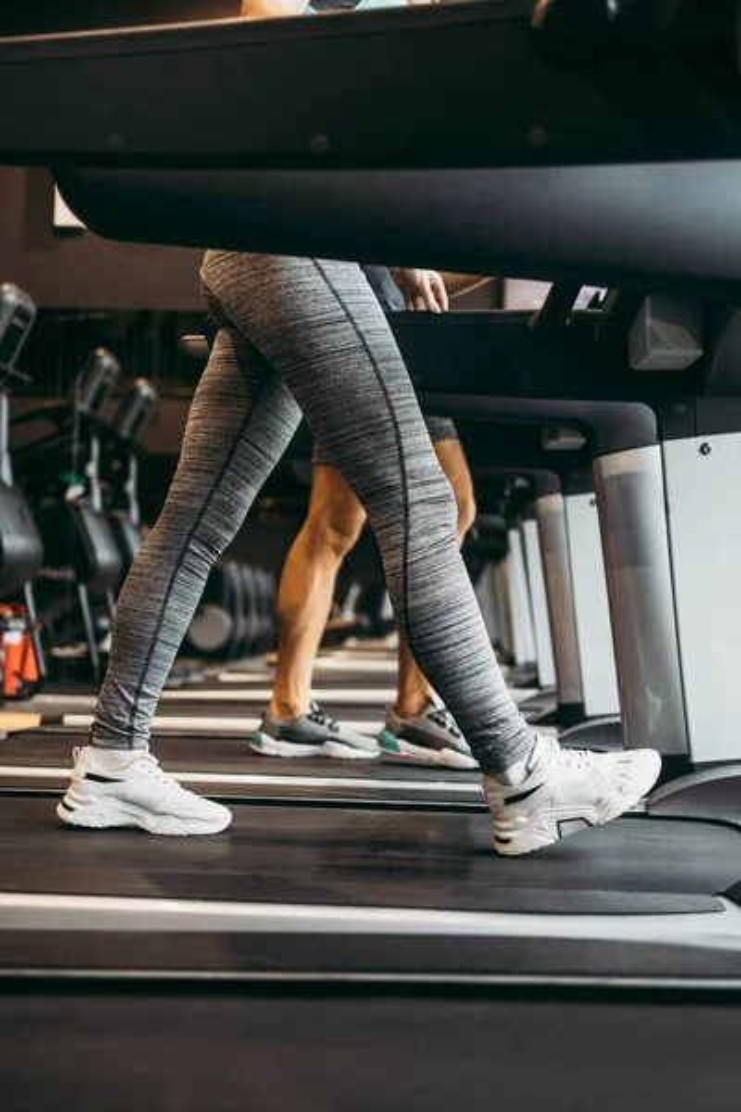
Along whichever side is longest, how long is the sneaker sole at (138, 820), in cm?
28 centimeters
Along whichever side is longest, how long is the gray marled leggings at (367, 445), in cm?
85 centimeters
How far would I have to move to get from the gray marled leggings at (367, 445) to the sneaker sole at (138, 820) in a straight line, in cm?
78 centimeters
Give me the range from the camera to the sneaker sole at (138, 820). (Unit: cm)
322 centimeters
